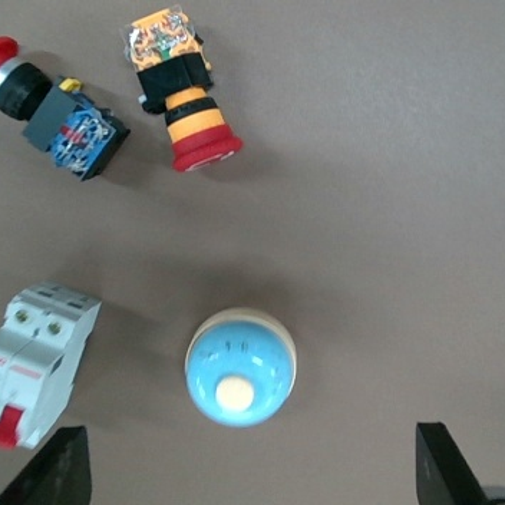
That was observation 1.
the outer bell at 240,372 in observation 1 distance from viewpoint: 29.0 cm
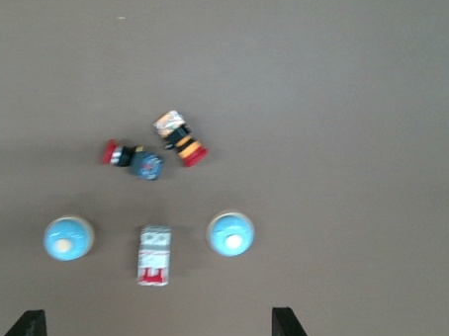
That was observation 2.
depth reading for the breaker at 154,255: 50.5 cm
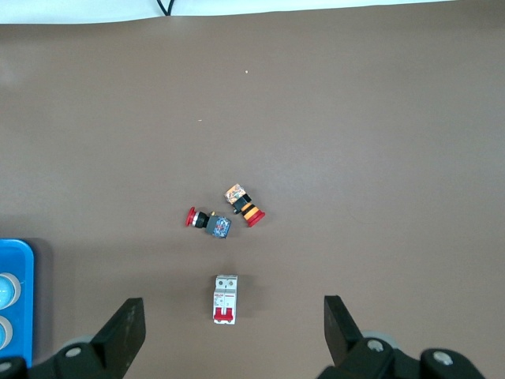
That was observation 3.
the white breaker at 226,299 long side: 7.9 cm
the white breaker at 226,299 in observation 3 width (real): 3.8 cm
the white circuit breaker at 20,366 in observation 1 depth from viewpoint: 26.5 cm
